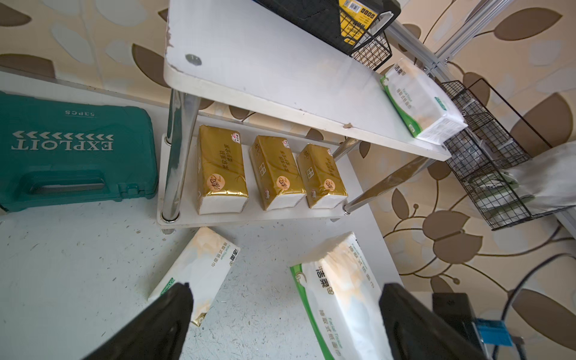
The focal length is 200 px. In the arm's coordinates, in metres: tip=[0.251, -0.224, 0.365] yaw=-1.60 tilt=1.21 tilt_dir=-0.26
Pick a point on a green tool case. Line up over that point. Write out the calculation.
Green tool case: pixel (72, 149)
Going straight down, the gripper lands at: (177, 335)
Gap right in the image: about -0.245 m
Gap up in the image: about 0.231 m
Image right, in the arm's axes = (cos(yaw), sin(yaw)) = (cos(-1.60), sin(-1.60)) = (-0.029, -1.000)
Image up, in the arm's axes = (-sin(yaw), cos(yaw)) = (1.000, -0.029)
Move = gap right * image right + gap up * image up = -0.245 * (-0.029, -1.000) + 0.231 * (1.000, -0.029) = (0.238, 0.238) m
Goal = tip + move = (0.251, -0.224) + (0.238, 0.238) = (0.489, 0.014) m
Distance to move = sqrt(0.238^2 + 0.238^2) = 0.337 m
Lined up before moving (within 0.02 m)? 0.337 >= 0.02, so no
